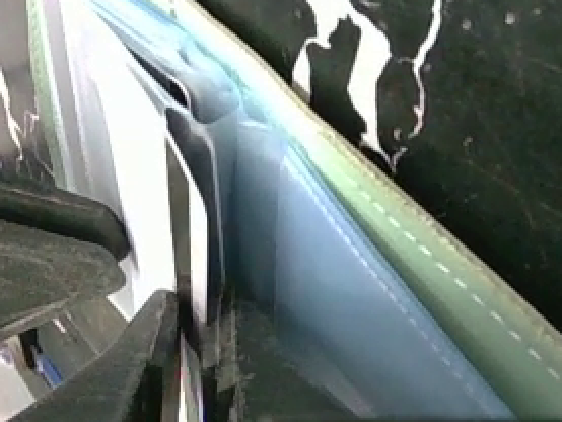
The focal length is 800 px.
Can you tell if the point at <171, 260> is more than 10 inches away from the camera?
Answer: no
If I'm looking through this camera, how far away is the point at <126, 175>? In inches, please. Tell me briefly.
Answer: Somewhere near 6.5 inches.
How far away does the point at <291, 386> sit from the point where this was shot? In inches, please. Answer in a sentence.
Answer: The depth is 3.7 inches.
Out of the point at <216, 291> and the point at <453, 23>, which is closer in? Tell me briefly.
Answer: the point at <453, 23>
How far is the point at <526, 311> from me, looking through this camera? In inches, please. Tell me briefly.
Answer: Depth: 3.8 inches.
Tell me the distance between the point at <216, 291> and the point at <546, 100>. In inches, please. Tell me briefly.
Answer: Approximately 2.9 inches.
